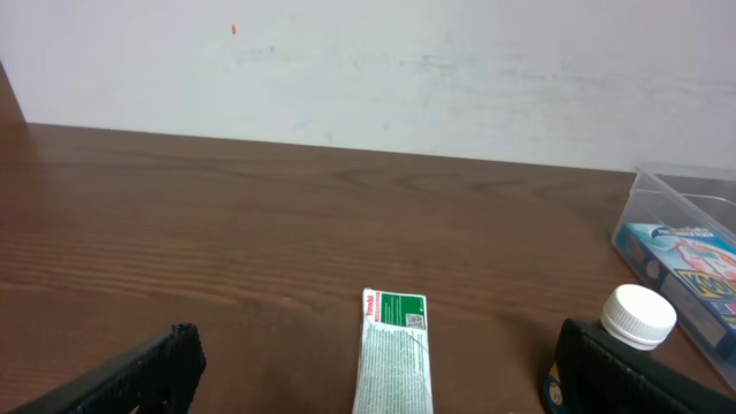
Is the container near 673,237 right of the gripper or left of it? right
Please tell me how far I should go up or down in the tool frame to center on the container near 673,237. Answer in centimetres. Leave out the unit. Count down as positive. 11.1
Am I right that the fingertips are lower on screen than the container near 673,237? yes
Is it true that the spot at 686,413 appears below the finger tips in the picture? yes
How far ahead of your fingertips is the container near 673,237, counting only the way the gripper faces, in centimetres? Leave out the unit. 24.0
